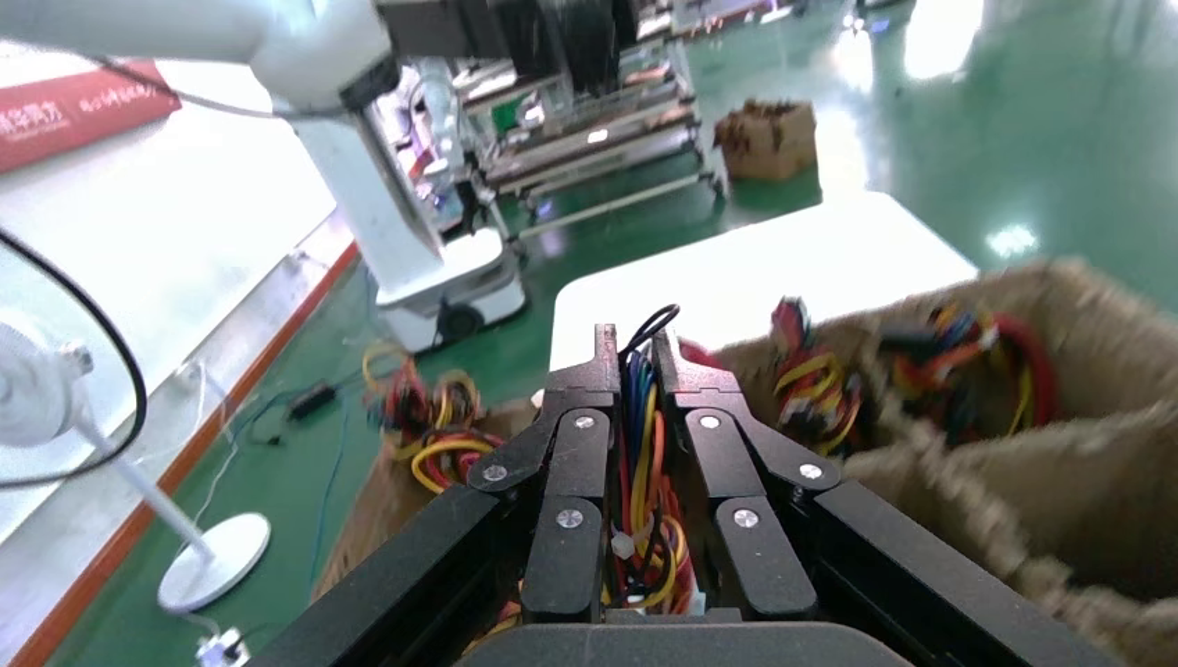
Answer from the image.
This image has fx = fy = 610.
| the box at [767, 131] breadth (cm) | 50 |
